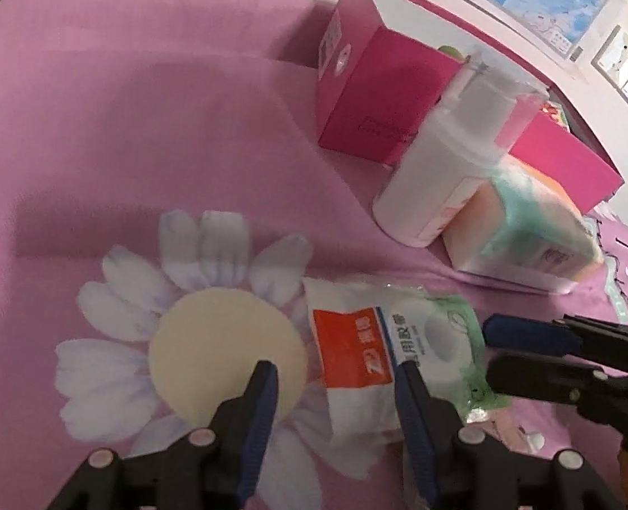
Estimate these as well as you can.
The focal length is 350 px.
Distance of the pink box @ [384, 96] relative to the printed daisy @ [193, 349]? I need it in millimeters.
171 mm
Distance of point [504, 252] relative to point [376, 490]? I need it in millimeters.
139 mm
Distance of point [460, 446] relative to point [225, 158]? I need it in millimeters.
178 mm
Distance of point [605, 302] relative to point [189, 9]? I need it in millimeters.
505 mm
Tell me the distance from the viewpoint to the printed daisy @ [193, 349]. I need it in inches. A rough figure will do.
5 in
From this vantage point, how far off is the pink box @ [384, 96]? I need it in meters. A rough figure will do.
0.19 m
